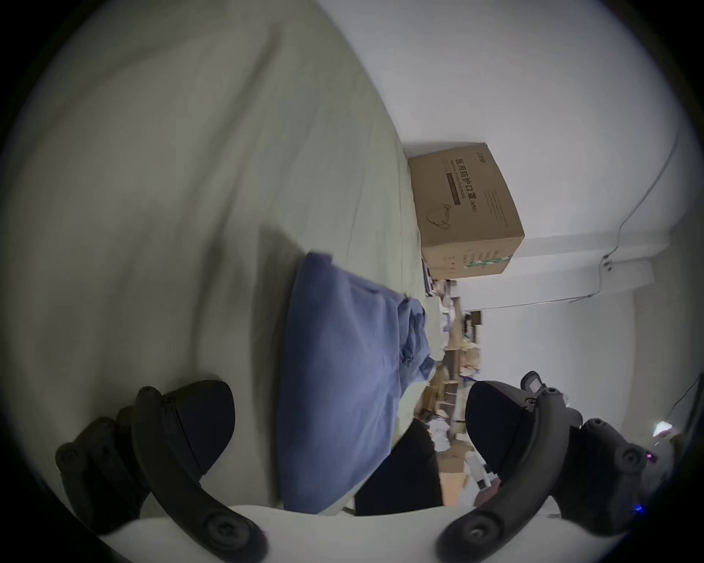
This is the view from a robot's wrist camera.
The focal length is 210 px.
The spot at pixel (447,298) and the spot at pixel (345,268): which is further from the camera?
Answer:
the spot at pixel (447,298)
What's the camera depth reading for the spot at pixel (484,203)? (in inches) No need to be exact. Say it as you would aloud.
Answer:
thirty-two inches
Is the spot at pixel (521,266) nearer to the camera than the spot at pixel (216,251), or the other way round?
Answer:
the spot at pixel (216,251)
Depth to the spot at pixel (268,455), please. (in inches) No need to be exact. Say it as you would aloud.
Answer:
four inches
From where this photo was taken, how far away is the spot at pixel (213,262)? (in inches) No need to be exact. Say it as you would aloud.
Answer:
four inches
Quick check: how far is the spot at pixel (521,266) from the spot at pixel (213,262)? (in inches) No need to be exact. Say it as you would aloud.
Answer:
one hundred twenty-three inches
